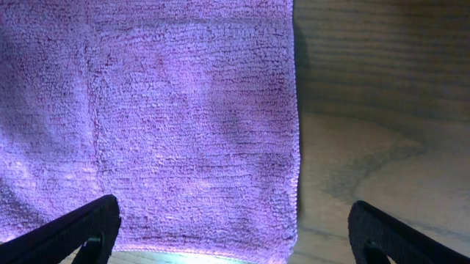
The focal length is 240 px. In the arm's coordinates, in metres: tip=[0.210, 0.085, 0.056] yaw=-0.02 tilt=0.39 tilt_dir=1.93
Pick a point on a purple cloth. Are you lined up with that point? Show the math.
Purple cloth: at (149, 118)
Where the gripper would land: (248, 175)
Error right in the picture: about -0.072 m
Error up in the picture: about 0.039 m
Picture right, in the arm's axes = (cos(yaw), sin(yaw)) = (cos(-0.02), sin(-0.02)) = (1.000, -0.020)
Picture up, in the arm's axes = (-sin(yaw), cos(yaw)) = (0.020, 1.000)
Move = error right * picture right + error up * picture up = -0.072 * (1.000, -0.020) + 0.039 * (0.020, 1.000) = (-0.071, 0.040) m
New position = tip + move = (0.210, 0.085) + (-0.071, 0.040) = (0.139, 0.125) m
Length of the move = sqrt((-0.071)^2 + 0.040^2) = 0.081 m
Lined up (within 0.02 m)? 0.081 >= 0.02, so no
